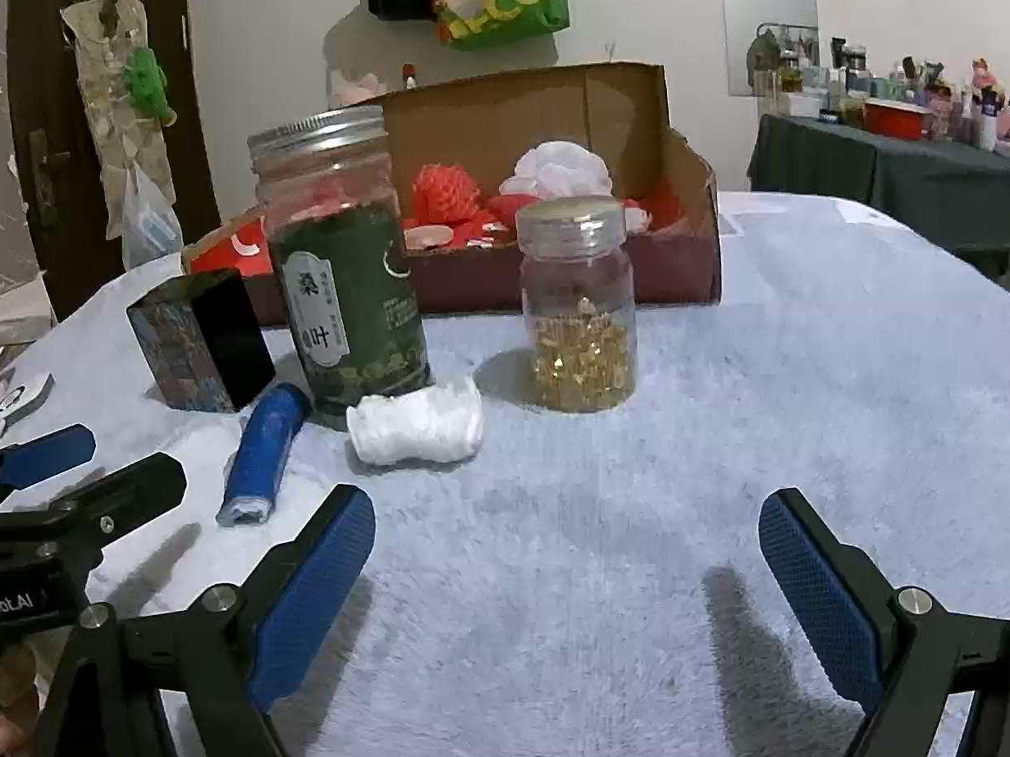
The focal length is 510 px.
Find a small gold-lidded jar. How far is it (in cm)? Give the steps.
Pixel: (578, 304)
Edges: (524, 309), (633, 300)
Size in the image = sqrt((633 - 524)^2 + (309 - 300)^2) = 109 px
Real size ≈ 4.1 cm
Depth = focal length * real size / size in the image = 510 * 4.1 / 109 = 19.2 cm
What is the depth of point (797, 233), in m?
0.37
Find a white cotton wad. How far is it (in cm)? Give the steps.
Pixel: (437, 422)
Edges: (410, 393), (424, 459)
Size in the image = sqrt((424 - 410)^2 + (459 - 393)^2) = 67 px
Real size ≈ 2.4 cm
Depth = focal length * real size / size in the image = 510 * 2.4 / 67 = 18.3 cm
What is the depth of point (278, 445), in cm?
17.5
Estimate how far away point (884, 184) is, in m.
0.71
